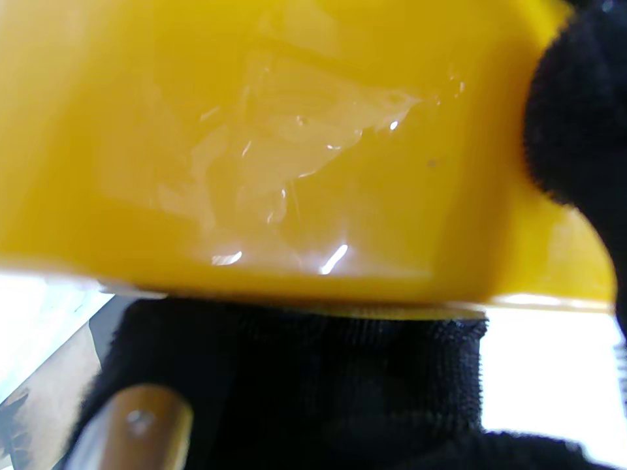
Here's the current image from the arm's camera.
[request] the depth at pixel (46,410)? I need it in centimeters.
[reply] 52.4 cm.
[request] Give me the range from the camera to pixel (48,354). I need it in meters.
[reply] 0.507 m.
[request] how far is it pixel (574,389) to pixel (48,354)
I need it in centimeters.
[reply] 76.6 cm.
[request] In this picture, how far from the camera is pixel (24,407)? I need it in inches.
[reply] 20.7 in.
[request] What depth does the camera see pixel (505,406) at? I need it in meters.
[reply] 0.511 m.
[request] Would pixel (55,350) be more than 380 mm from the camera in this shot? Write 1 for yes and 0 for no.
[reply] 1
